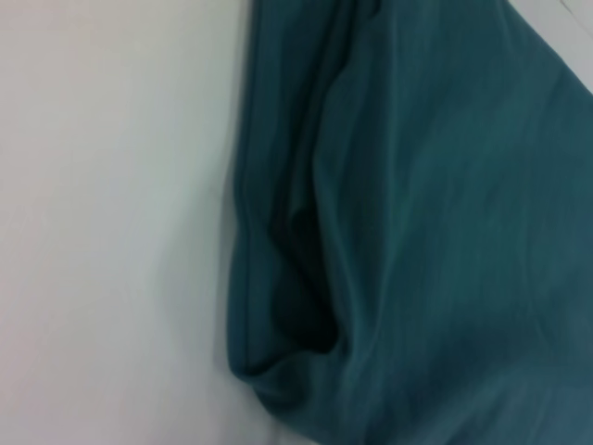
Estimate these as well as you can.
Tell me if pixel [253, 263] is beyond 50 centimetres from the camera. No
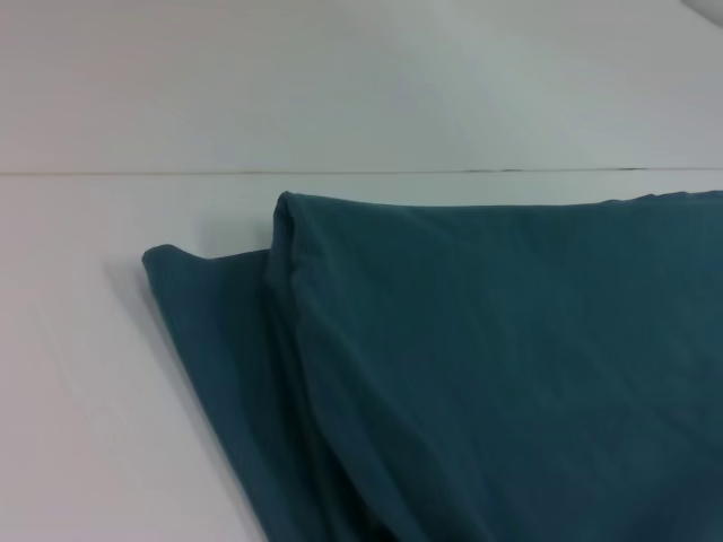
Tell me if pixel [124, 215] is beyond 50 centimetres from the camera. No
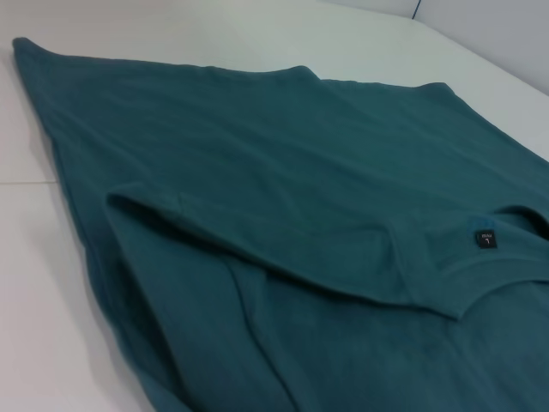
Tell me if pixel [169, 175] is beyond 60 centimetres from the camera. No
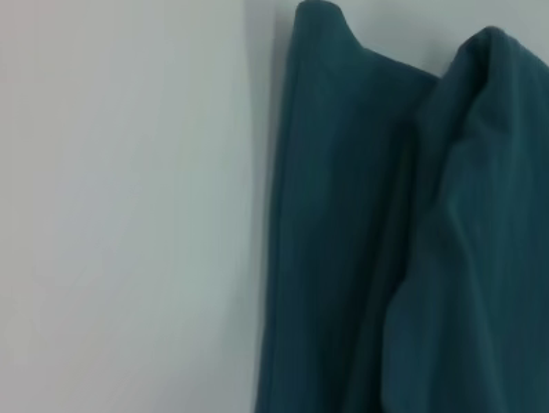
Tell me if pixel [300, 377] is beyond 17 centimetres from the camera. Yes
